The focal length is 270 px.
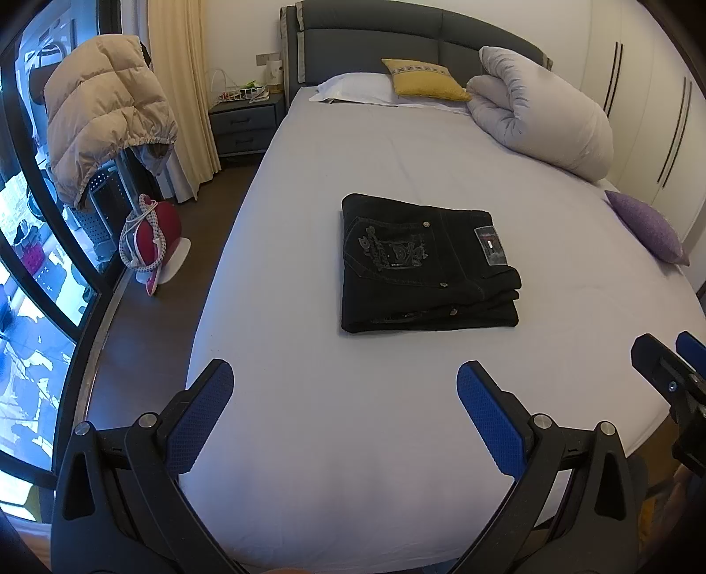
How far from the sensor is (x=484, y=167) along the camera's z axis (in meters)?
0.681

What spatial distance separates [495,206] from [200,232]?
1.351m

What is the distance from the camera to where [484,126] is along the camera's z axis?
0.942m

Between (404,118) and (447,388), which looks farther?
(404,118)

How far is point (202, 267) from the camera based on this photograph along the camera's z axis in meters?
1.152

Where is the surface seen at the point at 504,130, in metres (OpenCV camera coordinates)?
(0.623, -0.636, 0.815)

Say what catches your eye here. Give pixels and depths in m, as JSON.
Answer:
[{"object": "compact stack mid-bed", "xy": [396, 441], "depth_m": 0.241}]

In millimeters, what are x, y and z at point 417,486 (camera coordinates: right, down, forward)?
(68, 191, 209)

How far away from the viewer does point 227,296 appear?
351 mm

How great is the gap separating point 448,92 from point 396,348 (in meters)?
1.333

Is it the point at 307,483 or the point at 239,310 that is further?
the point at 239,310

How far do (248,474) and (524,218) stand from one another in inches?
27.32

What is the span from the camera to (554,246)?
1.541 feet

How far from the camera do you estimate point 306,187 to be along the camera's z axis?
1.741 ft

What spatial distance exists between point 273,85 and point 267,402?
183.9 centimetres

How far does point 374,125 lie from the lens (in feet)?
2.785

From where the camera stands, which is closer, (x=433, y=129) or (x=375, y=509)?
(x=375, y=509)

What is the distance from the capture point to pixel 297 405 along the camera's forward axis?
263 mm
